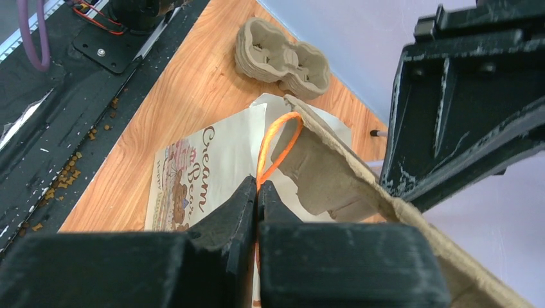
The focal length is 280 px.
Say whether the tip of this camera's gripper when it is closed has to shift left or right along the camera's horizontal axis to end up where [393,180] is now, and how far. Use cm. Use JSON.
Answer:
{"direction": "right", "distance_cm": 7.3}

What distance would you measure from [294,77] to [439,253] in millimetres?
471

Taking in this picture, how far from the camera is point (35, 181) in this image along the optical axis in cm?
32.9

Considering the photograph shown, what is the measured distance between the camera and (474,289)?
0.089 metres

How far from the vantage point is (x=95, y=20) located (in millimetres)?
394

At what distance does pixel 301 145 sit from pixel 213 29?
1.453 ft

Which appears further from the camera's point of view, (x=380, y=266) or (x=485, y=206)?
(x=485, y=206)

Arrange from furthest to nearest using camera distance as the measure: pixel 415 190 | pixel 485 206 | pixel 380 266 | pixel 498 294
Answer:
pixel 485 206, pixel 415 190, pixel 498 294, pixel 380 266

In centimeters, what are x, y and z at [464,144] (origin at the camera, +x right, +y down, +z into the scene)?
(9.3, -0.4, 13.0)

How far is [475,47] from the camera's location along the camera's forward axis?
0.125 m

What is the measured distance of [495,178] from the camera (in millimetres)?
647

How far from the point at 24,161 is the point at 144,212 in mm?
152

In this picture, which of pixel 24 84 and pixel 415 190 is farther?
pixel 24 84

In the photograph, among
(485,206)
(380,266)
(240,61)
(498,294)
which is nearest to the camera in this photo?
(380,266)

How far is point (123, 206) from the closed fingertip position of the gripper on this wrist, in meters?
0.310

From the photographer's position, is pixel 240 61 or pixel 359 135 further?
pixel 359 135

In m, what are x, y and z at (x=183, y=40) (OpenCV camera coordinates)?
(-0.152, -0.198, 0.485)

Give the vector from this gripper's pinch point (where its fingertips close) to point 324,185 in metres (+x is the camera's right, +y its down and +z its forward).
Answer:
(0.038, 0.002, 0.013)

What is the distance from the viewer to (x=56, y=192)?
352mm

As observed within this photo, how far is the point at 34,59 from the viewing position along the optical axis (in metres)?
0.337

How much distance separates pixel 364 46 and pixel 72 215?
2.297ft

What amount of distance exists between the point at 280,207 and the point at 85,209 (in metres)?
0.353

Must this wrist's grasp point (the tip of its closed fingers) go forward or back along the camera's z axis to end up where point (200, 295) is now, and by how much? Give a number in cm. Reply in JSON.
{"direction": "back", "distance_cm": 10.0}

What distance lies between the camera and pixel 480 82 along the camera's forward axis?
0.429ft

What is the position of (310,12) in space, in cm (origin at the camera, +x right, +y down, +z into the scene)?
(10.0, -34.1, 66.8)

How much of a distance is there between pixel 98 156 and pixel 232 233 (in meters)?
0.384

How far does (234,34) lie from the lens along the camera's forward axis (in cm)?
55.5
